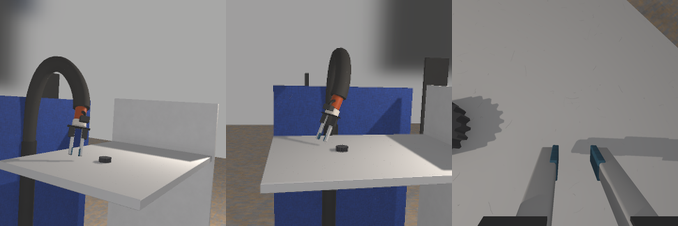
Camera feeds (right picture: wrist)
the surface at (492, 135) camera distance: 148 mm
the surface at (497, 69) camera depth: 168 mm
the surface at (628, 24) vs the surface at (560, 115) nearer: the surface at (560, 115)
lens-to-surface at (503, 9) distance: 191 mm
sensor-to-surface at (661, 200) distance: 156 mm
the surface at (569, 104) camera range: 170 mm
